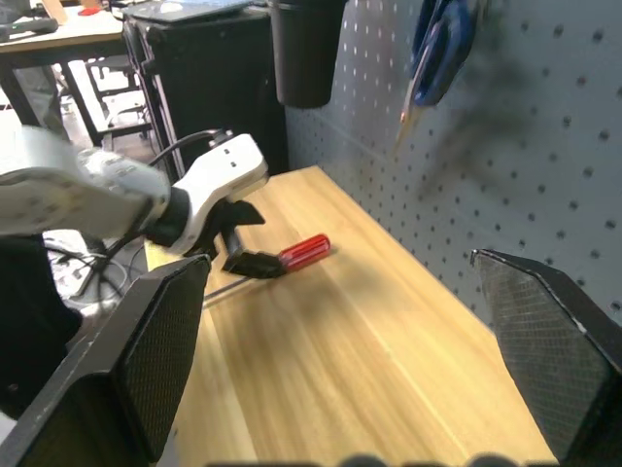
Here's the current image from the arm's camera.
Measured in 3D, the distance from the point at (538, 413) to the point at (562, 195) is 22.3 cm.
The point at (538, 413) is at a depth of 7.5 cm.
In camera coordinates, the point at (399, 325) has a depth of 36.8 cm.
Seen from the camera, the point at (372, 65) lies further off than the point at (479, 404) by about 11.8 cm.
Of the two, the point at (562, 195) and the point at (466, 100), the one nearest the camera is the point at (562, 195).
